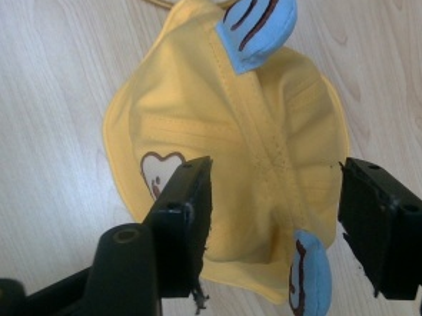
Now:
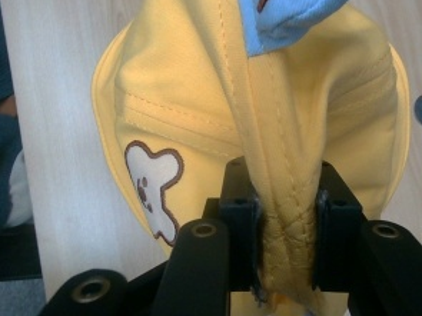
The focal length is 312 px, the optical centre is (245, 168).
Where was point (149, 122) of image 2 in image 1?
moved
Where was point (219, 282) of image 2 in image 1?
on the gripper
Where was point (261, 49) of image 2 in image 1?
moved
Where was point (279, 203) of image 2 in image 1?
moved
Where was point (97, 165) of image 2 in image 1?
[19, 159]
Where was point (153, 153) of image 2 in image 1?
moved
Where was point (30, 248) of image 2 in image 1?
out of view
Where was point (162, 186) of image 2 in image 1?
moved
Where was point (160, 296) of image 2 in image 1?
on the gripper
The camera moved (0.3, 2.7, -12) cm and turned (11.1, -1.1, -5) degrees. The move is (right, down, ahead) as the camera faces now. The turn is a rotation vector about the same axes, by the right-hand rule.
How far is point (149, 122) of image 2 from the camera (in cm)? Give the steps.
In image 1: it moved, so can't triangulate
Estimated depth: about 10.0 cm
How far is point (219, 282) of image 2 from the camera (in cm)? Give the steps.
In image 1: it moves with the camera, so can't triangulate
Estimated depth: about 5.7 cm
